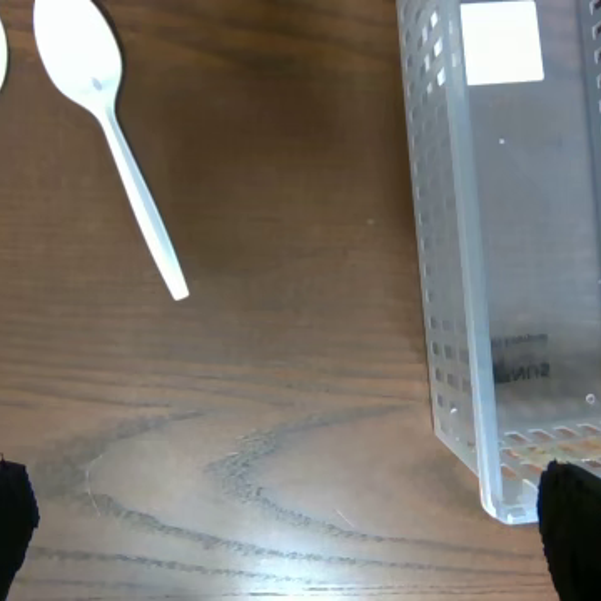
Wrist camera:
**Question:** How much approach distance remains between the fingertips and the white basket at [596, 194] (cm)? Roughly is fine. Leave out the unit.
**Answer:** 23

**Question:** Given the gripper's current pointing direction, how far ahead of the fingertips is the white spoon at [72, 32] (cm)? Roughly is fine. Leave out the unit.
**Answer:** 24

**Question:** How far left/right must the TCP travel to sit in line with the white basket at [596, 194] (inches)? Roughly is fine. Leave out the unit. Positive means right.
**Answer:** 7

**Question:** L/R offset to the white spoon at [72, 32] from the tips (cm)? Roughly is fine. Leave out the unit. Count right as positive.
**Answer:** -11

